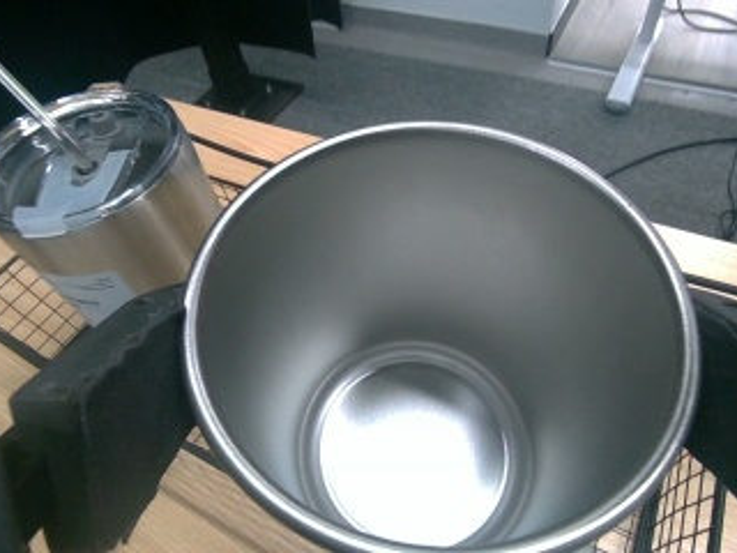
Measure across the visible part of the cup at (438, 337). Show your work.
Actual span ≈ 8.1 cm
Edges: (183, 337), (698, 337)
Span in pixels = 698 − 183 = 515 px
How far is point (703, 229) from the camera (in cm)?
117.3
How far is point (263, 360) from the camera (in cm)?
10.1
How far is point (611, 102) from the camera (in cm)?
141.8
